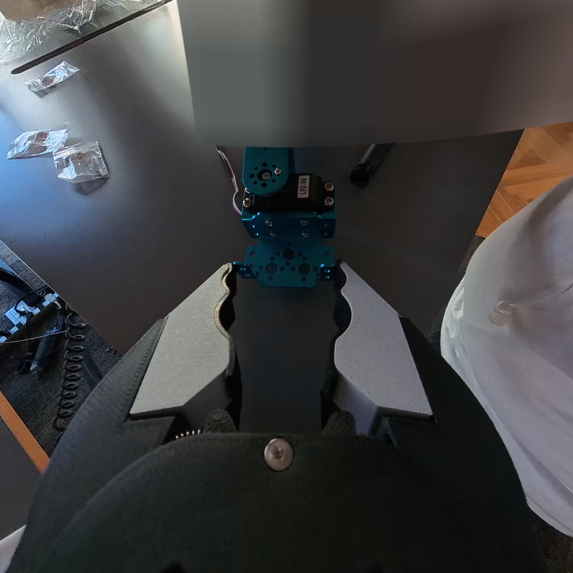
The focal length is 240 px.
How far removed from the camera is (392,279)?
0.165m

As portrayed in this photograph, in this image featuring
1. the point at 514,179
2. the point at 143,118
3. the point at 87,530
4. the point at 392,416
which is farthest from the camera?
the point at 514,179

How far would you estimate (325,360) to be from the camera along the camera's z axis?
0.472 ft

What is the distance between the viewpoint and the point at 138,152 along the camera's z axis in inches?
9.43

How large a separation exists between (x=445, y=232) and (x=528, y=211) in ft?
0.377

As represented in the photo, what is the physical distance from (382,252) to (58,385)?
1.602 m

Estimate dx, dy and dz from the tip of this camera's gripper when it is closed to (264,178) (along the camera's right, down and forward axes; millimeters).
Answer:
(-11, -45, -21)

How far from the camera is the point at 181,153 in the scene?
23.5 centimetres

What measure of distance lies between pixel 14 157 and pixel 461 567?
0.407m

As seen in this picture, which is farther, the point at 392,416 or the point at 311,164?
the point at 311,164

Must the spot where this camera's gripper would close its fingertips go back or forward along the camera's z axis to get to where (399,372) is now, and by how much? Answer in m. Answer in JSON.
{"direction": "back", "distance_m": 0.082}

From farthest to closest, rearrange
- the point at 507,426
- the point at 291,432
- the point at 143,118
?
the point at 143,118 > the point at 507,426 > the point at 291,432

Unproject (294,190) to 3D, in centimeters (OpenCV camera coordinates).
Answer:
(0.4, -5.4, 13.5)

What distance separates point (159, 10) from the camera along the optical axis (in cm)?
40.3

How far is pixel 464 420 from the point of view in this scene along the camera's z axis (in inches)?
2.33

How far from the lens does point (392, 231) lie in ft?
0.598

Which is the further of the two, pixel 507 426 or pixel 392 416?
pixel 507 426

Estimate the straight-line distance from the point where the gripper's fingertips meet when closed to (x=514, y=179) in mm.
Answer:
2201

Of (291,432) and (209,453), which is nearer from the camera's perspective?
(209,453)

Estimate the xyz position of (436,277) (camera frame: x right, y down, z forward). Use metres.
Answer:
(0.102, -0.006, 0.164)

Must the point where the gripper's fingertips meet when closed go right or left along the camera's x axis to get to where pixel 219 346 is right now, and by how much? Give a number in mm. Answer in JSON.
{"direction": "left", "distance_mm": 22}

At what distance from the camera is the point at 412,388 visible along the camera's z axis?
6.7 cm

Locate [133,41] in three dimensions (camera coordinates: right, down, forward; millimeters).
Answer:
(-225, -361, 354)

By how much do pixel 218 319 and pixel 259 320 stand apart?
0.066 meters

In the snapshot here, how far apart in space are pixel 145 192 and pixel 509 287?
0.323m

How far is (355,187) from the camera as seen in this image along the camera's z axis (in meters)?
0.204

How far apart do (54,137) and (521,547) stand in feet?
1.345
